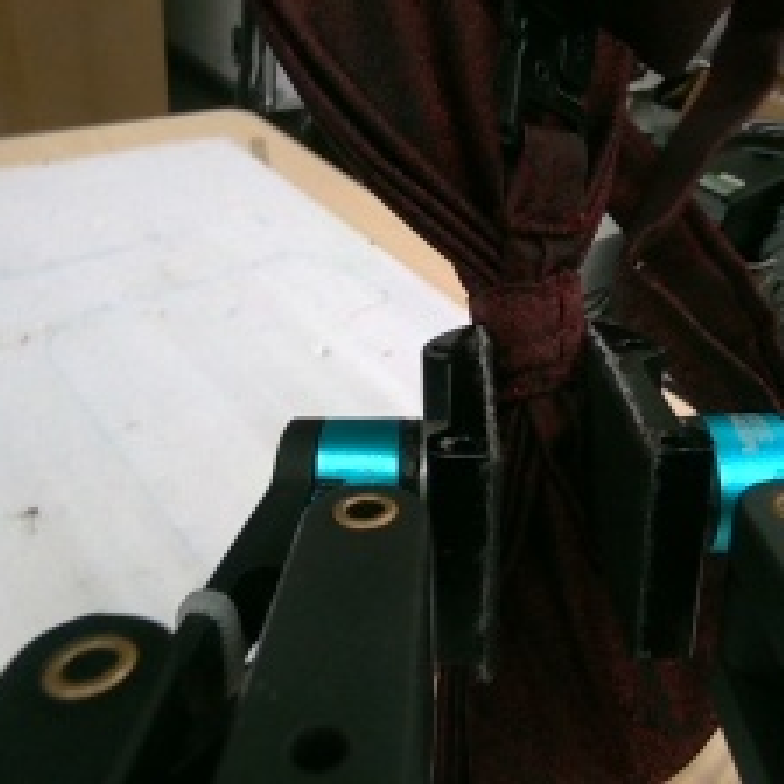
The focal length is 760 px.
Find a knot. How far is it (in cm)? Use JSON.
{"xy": [526, 313], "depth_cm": 10.2}
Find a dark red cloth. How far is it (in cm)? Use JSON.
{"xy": [379, 12], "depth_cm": 9.4}
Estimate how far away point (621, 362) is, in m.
0.10
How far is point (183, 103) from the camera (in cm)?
201.6
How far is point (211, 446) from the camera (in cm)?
33.0
